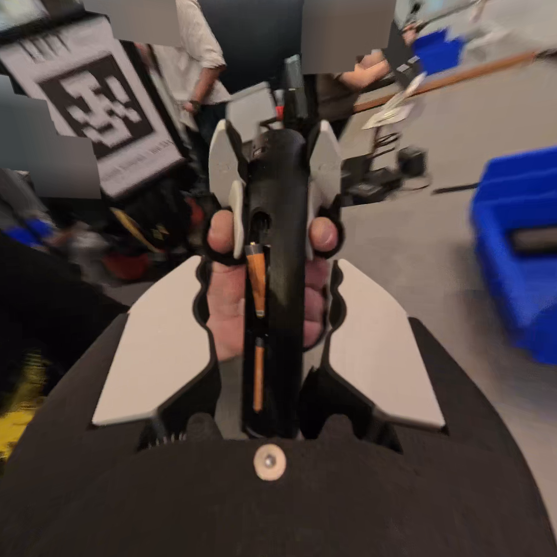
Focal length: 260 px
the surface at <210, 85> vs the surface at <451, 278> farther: the surface at <210, 85>
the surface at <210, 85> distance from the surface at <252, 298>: 77.4 inches
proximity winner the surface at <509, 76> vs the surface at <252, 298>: the surface at <252, 298>
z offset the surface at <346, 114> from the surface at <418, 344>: 68.8 inches
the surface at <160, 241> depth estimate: 61.6 inches
